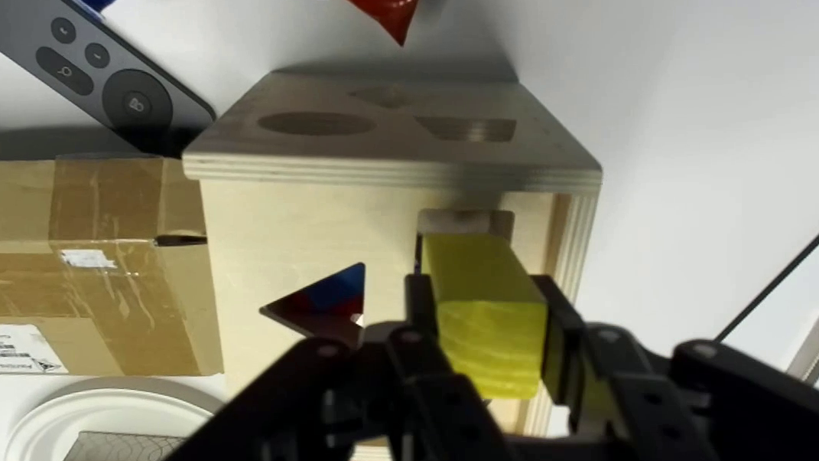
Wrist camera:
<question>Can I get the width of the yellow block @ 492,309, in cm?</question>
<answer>Approximately 2.9 centimetres.</answer>
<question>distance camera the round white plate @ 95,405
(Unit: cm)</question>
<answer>Approximately 40.6 centimetres.</answer>
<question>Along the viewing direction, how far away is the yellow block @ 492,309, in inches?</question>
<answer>Approximately 5.6 inches.</answer>
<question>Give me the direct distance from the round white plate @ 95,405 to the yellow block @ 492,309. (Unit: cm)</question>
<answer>Approximately 36.5 centimetres.</answer>
